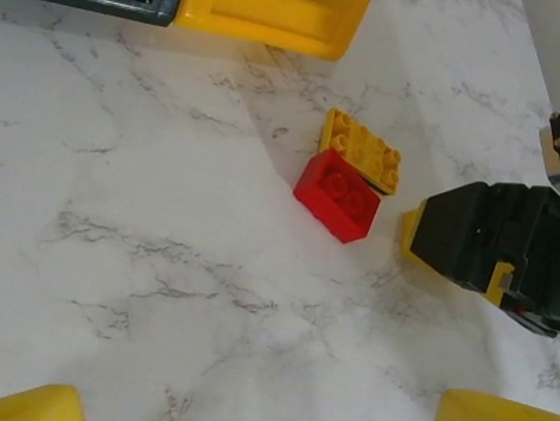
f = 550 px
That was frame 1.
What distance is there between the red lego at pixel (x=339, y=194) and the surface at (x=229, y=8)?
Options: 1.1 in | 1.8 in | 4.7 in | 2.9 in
4.7 in
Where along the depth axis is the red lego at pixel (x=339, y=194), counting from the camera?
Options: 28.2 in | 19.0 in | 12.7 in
12.7 in
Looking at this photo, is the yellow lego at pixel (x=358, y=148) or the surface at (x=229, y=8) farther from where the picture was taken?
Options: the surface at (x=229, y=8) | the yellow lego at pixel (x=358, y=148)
the yellow lego at pixel (x=358, y=148)
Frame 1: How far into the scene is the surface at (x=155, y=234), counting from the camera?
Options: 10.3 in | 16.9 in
10.3 in
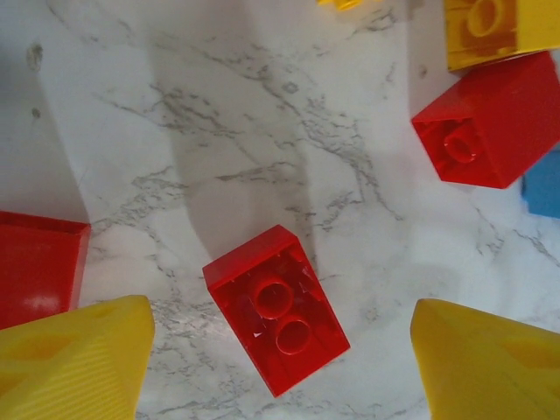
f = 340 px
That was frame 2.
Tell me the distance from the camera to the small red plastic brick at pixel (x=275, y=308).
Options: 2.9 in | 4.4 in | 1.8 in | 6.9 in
4.4 in
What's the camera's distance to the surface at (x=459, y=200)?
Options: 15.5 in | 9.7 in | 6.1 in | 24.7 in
6.1 in
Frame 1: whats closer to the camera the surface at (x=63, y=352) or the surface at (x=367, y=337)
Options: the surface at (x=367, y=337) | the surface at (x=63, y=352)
the surface at (x=63, y=352)
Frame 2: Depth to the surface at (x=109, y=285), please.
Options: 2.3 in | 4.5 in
4.5 in
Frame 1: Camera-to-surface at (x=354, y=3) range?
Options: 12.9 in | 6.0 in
12.9 in
